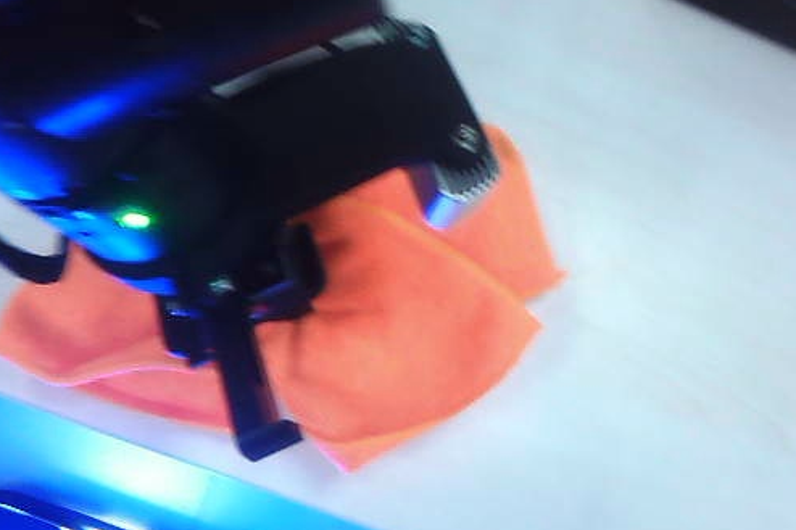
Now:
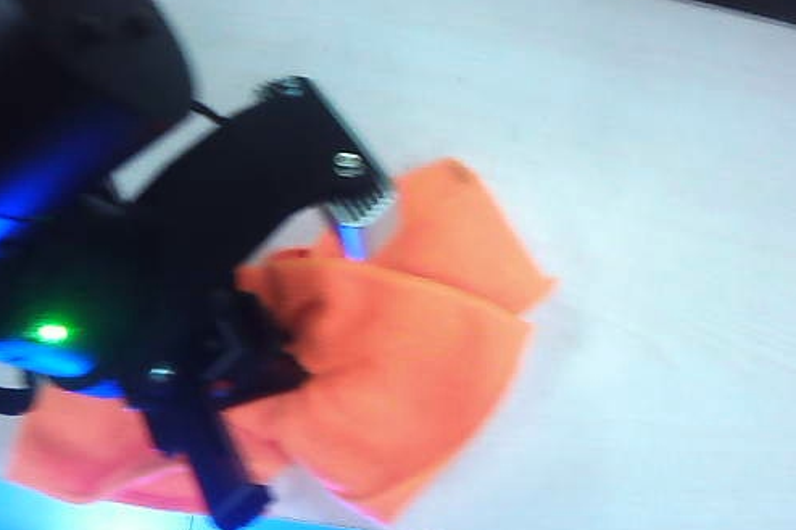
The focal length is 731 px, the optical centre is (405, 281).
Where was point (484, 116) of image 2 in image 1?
[654, 169]
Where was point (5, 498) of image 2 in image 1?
[39, 423]
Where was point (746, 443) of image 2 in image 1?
out of view
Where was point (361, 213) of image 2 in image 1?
moved
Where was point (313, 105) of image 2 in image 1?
moved
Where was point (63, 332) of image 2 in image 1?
moved
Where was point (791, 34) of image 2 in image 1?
out of view
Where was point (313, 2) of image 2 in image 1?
[504, 20]
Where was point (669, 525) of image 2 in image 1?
out of view
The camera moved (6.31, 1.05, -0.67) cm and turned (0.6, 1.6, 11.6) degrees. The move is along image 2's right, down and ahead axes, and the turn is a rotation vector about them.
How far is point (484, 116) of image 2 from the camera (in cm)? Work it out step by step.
In image 1: (654, 169)
Lens distortion: small
Corrected for the turn = (654, 169) rotated by (-0.6, -1.6, -11.6) degrees = (605, 132)
Shift in x = 605 - 484 = 121 px
Pixels from centre = 605 - 405 = 200 px
Depth = (focal length * move right - pixels from centre * move ahead) / shift = (731 * 6.31 - 200 * (-0.67)) / 121 = (4612.61 - (-134)) / 121 = 4746.61 / 121 = 39.2 cm
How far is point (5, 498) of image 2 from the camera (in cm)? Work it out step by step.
In image 1: (39, 423)
Lens distortion: small
Corrected for the turn = (39, 423) rotated by (-0.6, -1.6, -11.6) degrees = (50, 507)
Shift in x = 50 - 5 = 45 px
Pixels from centre = 50 - 405 = -355 px
Depth = (focal length * move right - pixels from centre * move ahead) / shift = (731 * 6.31 - (-355) * (-0.67)) / 45 = (4612.61 - 237.85) / 45 = 4374.76 / 45 = 97.2 cm
